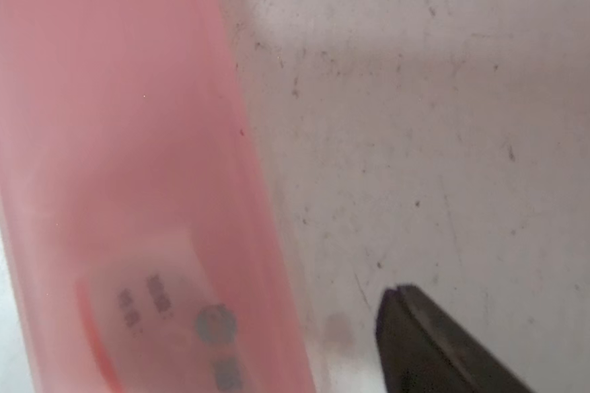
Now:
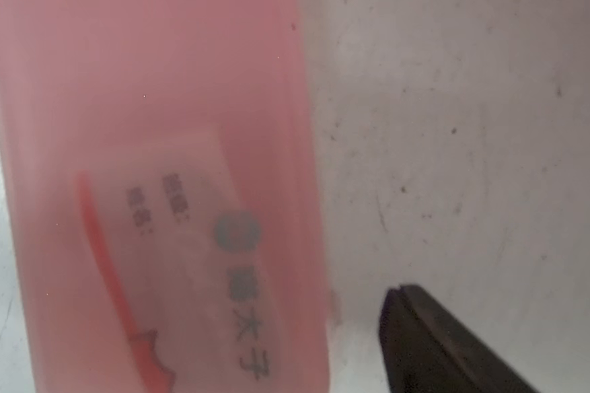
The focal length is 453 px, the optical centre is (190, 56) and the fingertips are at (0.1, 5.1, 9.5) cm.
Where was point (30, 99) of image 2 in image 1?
[34, 217]
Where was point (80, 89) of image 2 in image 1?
[75, 204]
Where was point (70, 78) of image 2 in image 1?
[66, 195]
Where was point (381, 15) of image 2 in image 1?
[331, 105]
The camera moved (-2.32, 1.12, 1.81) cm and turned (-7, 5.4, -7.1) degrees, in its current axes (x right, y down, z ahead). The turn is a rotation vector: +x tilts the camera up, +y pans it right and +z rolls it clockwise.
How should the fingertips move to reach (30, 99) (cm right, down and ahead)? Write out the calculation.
Same point in image 1: (34, 217)
Lens distortion: small
Without the rotation = (34, 217) rotated by (7, -5.4, 7.1) degrees = (-25, 139)
Disparity in x = -25 − 30 = -55 px
Pixels from centre = -25 − 190 = -215 px
Depth = (focal length × move right − pixels from centre × move ahead) ÷ disparity = (453 × (-2.32) − (-215) × 1.81) ÷ (-55) = (-1050.96 − (-389.15)) ÷ (-55) = -661.81 ÷ (-55) = 12.0 cm
Right of the camera = (x − centre x) × depth ÷ focal length = (30 − 190) × 12.0 ÷ 453 = -4.2 cm
Down from the camera = (y − centre y) × depth ÷ focal length = (99 − 56) × 12.0 ÷ 453 = 1.1 cm
From the fingertips = (right, down, depth) − fingertips = (-4.2, 1.1, 12.0) − (0.1, 5.1, 9.5) = (-4.3, -4.0, 2.5) cm
Is that point where the fingertips would close? no
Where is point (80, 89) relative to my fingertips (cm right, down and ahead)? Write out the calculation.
Same point in image 1: (75, 204)
Lens distortion: small
Without the rotation = (75, 204) rotated by (7, -5.4, 7.1) degrees = (18, 131)
Disparity in x = 18 − 80 = -62 px
Pixels from centre = 18 − 190 = -172 px
Depth = (focal length × move right − pixels from centre × move ahead) ÷ disparity = (453 × (-2.32) − (-172) × 1.81) ÷ (-62) = (-1050.96 − (-311.32)) ÷ (-62) = -739.64 ÷ (-62) = 11.9 cm
Right of the camera = (x − centre x) × depth ÷ focal length = (80 − 190) × 11.9 ÷ 453 = -2.9 cm
Down from the camera = (y − centre y) × depth ÷ focal length = (89 − 56) × 11.9 ÷ 453 = 0.9 cm
From the fingertips = (right, down, depth) − fingertips = (-2.9, 0.9, 11.9) − (0.1, 5.1, 9.5) = (-3.0, -4.2, 2.4) cm
Is that point where the fingertips would close? no
